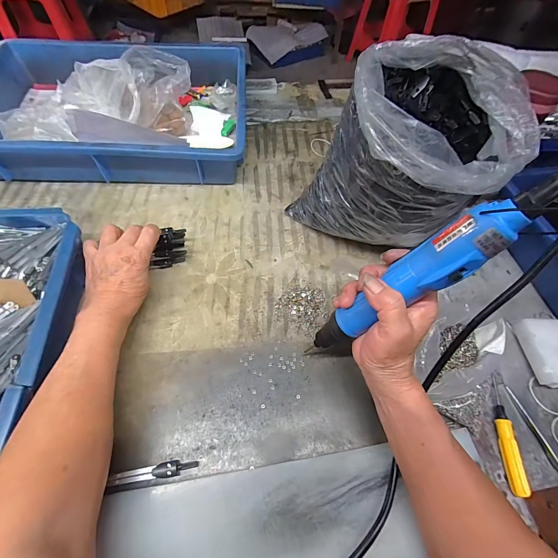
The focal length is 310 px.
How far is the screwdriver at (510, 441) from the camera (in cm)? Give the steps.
Edges: (494, 384), (526, 498)
Physical size across the view: about 12.8 cm
Apparent size = sqrt((526 - 494)^2 + (498 - 384)^2) = 118 px
Depth = focal length * physical size / apparent size = 310 * 12.8 / 118 = 33.6 cm
